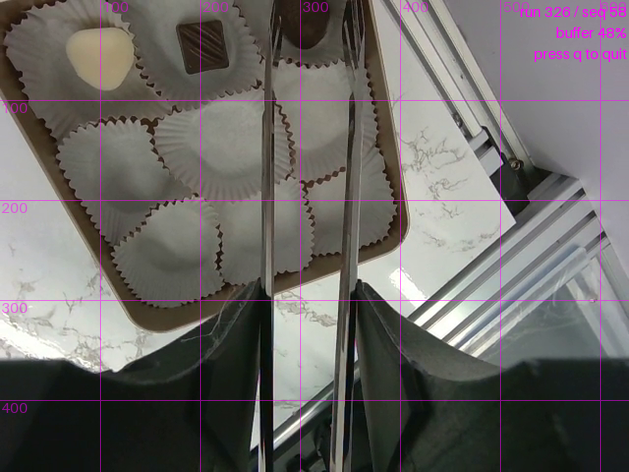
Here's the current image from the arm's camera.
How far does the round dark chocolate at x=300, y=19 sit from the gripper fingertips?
~16.4 centimeters
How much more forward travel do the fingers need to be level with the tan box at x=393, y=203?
~10.8 centimeters
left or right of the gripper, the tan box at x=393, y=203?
Right
